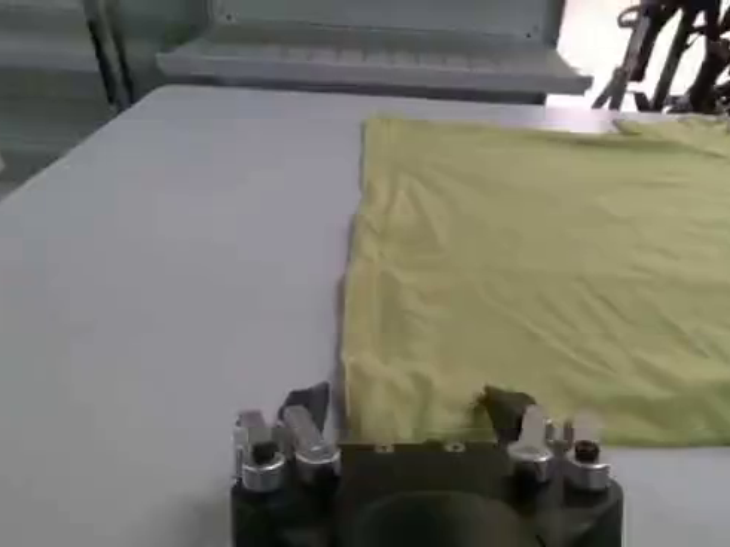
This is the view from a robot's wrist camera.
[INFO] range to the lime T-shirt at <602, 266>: 0.32 m.
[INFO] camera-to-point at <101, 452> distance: 0.20 m.
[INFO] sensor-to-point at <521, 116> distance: 0.58 m.
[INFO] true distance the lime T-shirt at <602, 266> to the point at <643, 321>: 0.06 m.
